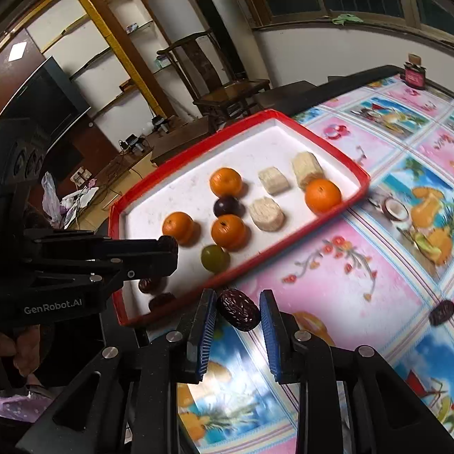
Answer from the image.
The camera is 18.4 centimeters above the table.
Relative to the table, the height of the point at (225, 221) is 3.2 centimeters.
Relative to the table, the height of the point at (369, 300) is 0.0 centimeters.
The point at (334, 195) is 3.0 centimeters above the table.
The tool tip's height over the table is 6.2 centimeters.
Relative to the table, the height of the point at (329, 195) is 3.1 centimeters.
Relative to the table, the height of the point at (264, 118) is 2.6 centimeters.
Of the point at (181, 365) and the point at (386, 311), the point at (181, 365) is higher.
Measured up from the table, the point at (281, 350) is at 9.8 centimeters.
